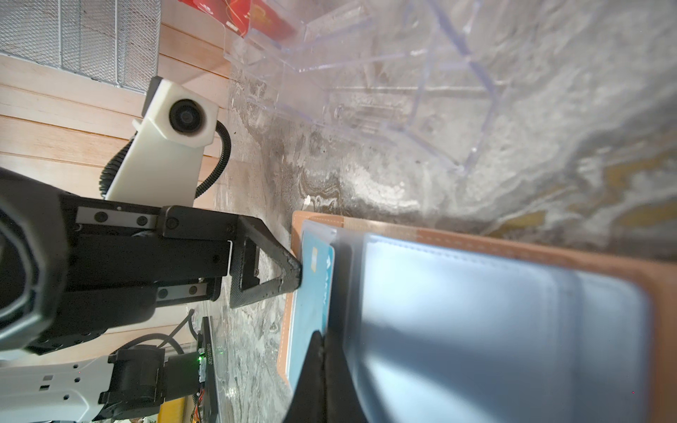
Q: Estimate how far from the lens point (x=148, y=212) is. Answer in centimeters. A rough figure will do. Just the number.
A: 14
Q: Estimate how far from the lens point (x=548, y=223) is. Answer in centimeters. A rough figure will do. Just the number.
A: 6
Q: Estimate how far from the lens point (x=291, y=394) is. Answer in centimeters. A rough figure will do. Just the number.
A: 16
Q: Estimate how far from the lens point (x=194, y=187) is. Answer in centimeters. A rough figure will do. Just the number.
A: 16
